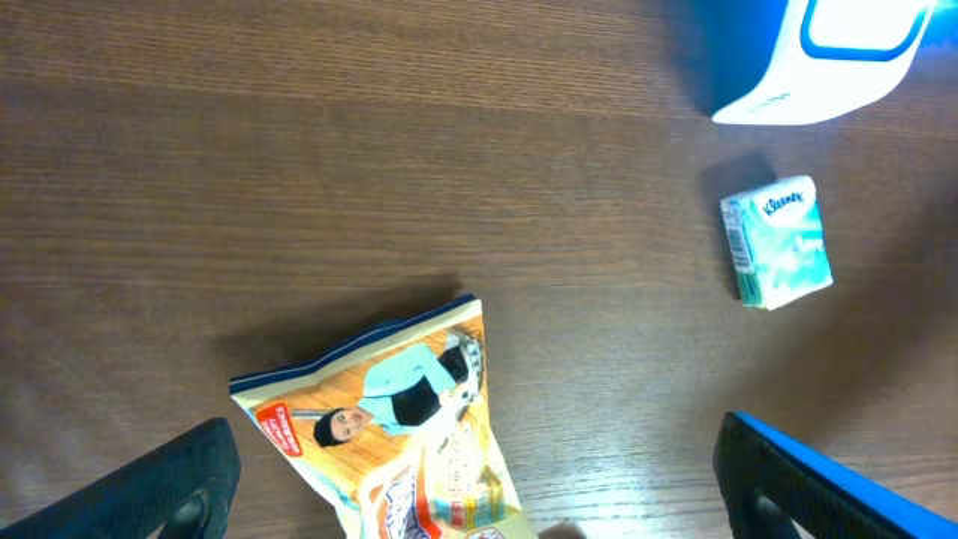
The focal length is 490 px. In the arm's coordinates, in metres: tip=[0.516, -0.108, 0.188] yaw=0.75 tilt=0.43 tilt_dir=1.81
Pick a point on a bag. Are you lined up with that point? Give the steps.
Bag: at (370, 413)
Going straight down, the gripper lands at: (406, 299)
Offset right in the image ≈ -0.021 m
Offset up in the image ≈ -0.052 m
Image right, in the arm's axes = (cos(yaw), sin(yaw)) = (cos(0.75), sin(0.75)) = (0.732, 0.682)
Image up, in the arm's axes = (-sin(yaw), cos(yaw)) = (-0.682, 0.732)
Move = offset right × image right + offset up × image up = -0.021 × (0.732, 0.682) + (-0.052) × (-0.682, 0.732) = (0.020, -0.052) m
Target = tip + move = (0.516, -0.108) + (0.020, -0.052) = (0.536, -0.160) m
Distance to move = √(0.020² + (-0.052)²) = 0.056 m
Lined up (within 0.02 m)? 0.056 ≥ 0.02, so no
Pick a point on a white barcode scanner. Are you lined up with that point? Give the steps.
White barcode scanner: at (843, 44)
Going straight down, the gripper lands at: (406, 299)
Offset right in the image ≈ 0.219 m
Offset up in the image ≈ 0.139 m
Image right, in the arm's axes = (cos(yaw), sin(yaw)) = (cos(0.75), sin(0.75)) = (0.732, 0.682)
Image up, in the arm's axes = (-sin(yaw), cos(yaw)) = (-0.682, 0.732)
Move = offset right × image right + offset up × image up = 0.219 × (0.732, 0.682) + 0.139 × (-0.682, 0.732) = (0.066, 0.251) m
Target = tip + move = (0.516, -0.108) + (0.066, 0.251) = (0.582, 0.143) m
Distance to move = √(0.066² + 0.251²) = 0.260 m
Lined up (within 0.02 m)? 0.260 ≥ 0.02, so no
